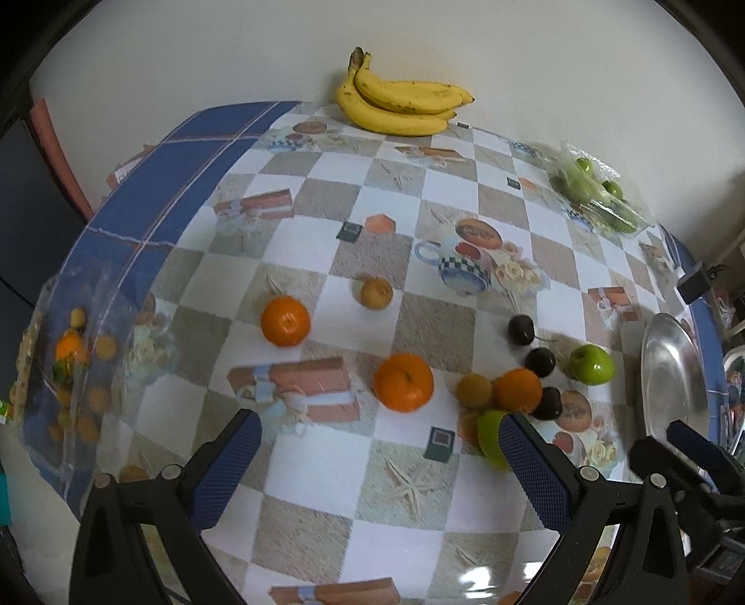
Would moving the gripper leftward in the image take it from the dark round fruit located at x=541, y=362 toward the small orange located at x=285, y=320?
Yes.
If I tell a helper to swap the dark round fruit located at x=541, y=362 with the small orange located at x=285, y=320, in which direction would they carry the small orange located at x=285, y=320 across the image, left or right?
Right.
